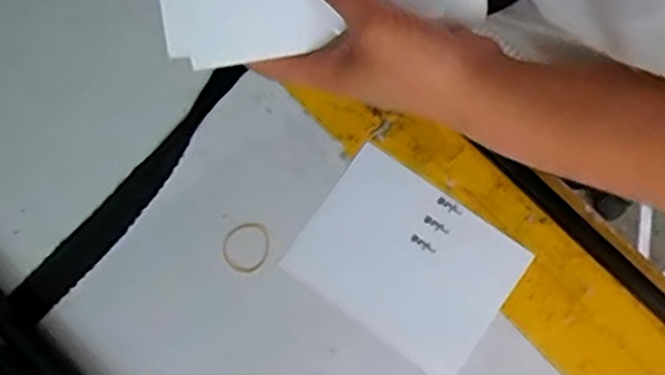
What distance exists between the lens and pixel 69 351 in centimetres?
51.6

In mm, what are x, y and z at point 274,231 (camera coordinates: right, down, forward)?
(-47, 36, 532)

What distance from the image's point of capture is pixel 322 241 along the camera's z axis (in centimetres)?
52.8

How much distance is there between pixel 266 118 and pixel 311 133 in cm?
4.1

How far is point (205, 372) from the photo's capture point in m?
0.497

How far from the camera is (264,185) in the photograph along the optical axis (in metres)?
0.540

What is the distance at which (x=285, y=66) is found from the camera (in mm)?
360

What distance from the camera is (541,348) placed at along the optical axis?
49.8 cm

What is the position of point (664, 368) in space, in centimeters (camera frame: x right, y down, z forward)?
(24.9, 13.6, 48.3)

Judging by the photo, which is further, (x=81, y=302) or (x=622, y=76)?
(x=81, y=302)

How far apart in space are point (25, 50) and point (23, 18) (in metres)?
0.030

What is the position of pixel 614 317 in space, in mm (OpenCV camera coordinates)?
(217, 100, 495)

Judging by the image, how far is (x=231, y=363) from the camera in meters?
0.499

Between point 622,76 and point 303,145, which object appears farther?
point 303,145

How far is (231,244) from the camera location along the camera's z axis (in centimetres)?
52.9

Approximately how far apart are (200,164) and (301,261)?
120 millimetres

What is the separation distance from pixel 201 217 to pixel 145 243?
0.165 ft

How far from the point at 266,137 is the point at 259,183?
0.133 ft

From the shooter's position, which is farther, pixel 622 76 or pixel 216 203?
pixel 216 203

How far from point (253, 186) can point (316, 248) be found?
0.246ft

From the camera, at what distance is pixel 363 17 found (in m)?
0.316
